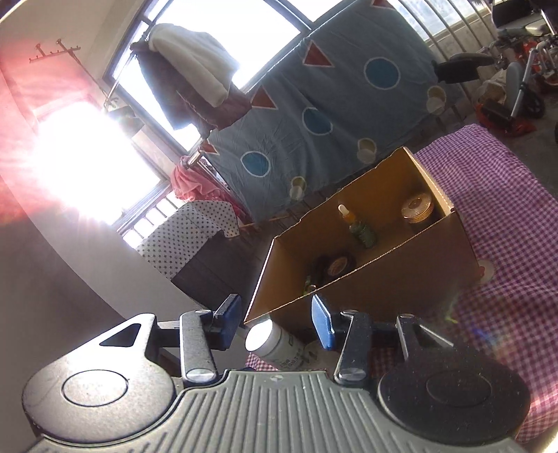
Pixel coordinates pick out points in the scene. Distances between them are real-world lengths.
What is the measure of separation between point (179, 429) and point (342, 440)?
31 mm

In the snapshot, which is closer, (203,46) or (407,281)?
(407,281)

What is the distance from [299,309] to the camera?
294mm

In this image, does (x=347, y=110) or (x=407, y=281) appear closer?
(x=407, y=281)

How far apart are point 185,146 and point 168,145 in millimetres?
158

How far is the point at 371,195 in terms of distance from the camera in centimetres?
40.1

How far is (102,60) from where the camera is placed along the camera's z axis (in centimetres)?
151.4

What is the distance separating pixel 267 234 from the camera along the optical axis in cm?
208.5

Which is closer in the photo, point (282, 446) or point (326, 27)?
point (282, 446)

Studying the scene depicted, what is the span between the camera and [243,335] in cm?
122.3

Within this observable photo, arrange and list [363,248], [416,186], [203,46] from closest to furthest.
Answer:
[416,186], [363,248], [203,46]

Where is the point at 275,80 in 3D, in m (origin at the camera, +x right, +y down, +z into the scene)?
(-0.013, -0.938, 1.351)

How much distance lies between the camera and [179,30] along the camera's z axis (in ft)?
3.099

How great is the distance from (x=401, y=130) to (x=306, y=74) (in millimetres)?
646

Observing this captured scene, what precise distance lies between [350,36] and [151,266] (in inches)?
60.98

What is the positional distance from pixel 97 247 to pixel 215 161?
1.144m

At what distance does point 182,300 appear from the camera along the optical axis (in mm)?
1069

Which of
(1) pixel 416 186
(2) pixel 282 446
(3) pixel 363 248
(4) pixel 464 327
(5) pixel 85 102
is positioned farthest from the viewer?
(5) pixel 85 102

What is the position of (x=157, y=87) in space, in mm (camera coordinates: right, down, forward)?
(-566, -709, 983)

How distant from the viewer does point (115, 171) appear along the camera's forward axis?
179.2 cm

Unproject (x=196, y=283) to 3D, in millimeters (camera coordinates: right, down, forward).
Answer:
(-399, 229, 1235)

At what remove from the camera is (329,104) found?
1.358 m

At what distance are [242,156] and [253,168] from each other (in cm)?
11.0
